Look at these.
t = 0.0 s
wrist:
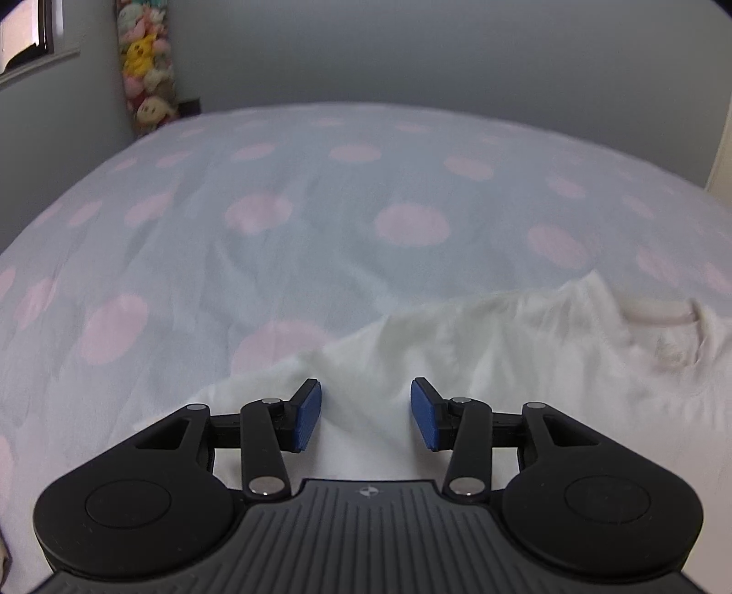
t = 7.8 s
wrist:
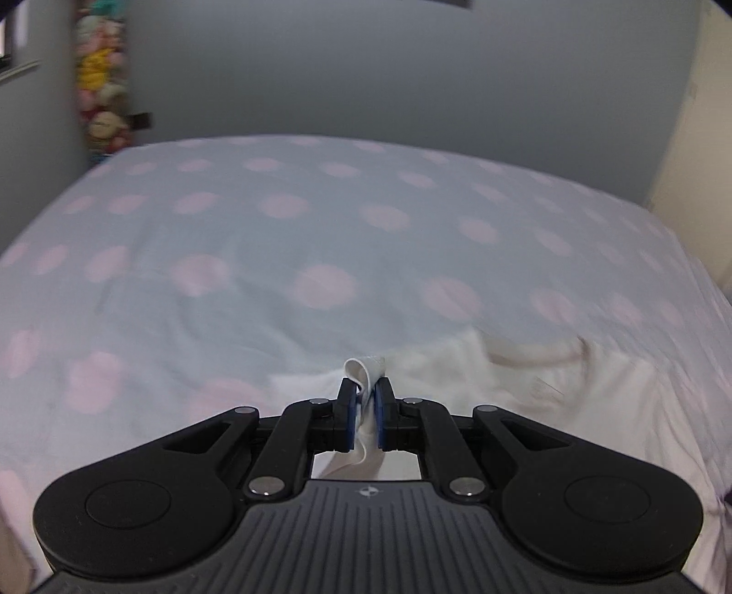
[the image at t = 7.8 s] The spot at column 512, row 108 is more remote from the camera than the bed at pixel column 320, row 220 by 33 inches.
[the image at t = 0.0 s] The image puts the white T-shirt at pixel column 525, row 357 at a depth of 7 inches.
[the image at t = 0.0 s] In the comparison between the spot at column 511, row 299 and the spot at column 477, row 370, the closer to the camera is the spot at column 477, row 370.
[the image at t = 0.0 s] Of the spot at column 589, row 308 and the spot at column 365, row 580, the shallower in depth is the spot at column 365, row 580.
